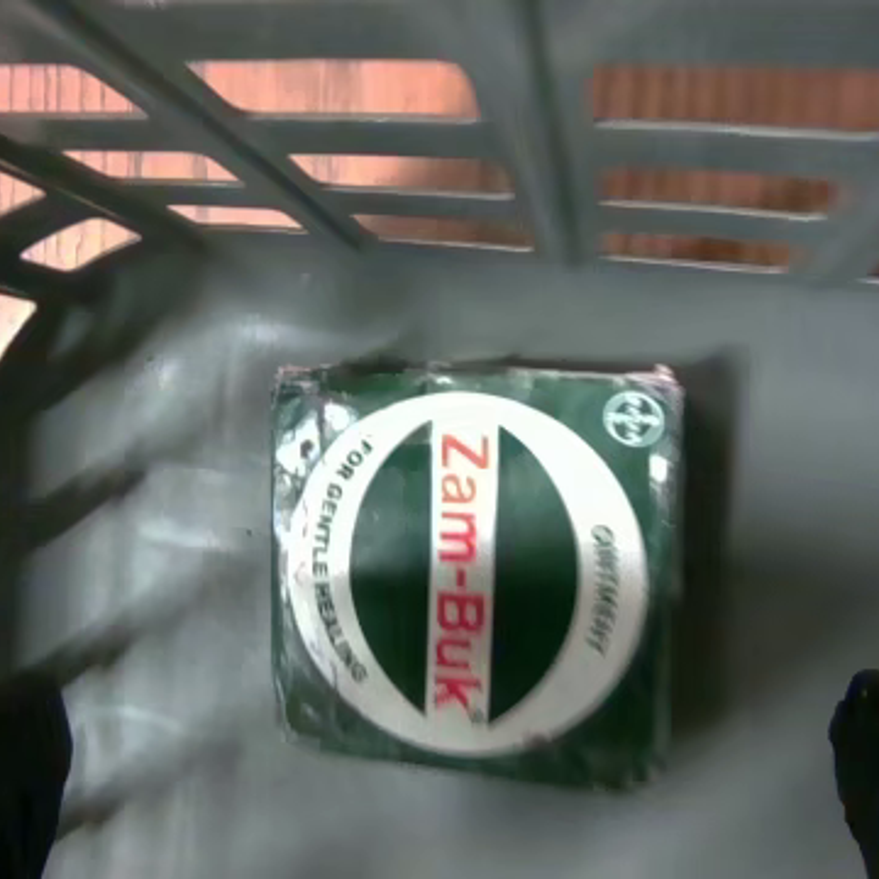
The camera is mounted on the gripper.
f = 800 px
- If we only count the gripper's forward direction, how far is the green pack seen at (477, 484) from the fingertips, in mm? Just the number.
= 40
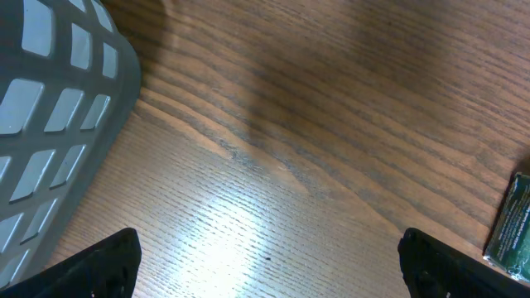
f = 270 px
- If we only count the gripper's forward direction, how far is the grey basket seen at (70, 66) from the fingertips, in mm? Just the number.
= 52
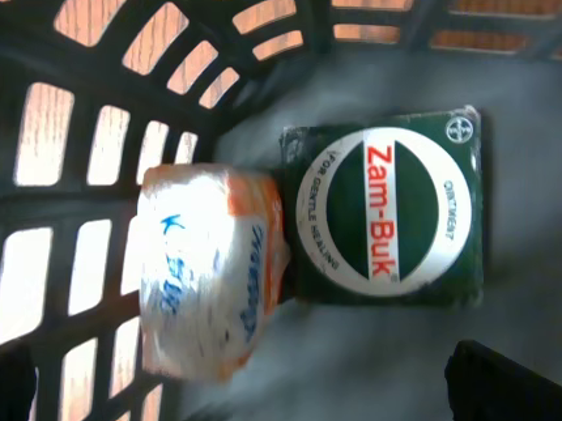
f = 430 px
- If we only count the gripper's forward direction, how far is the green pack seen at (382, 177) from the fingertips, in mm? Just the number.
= 72
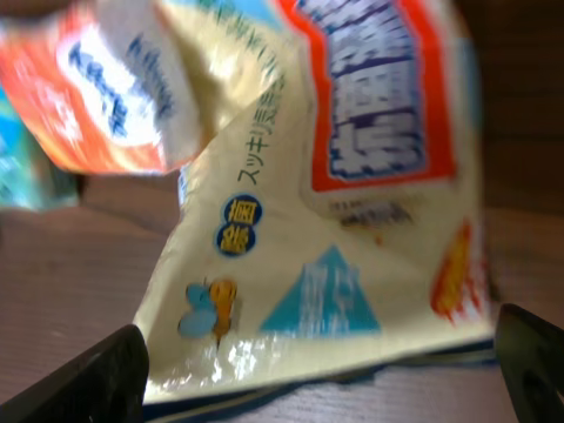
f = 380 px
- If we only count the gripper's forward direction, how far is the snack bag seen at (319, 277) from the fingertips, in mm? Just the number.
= 13
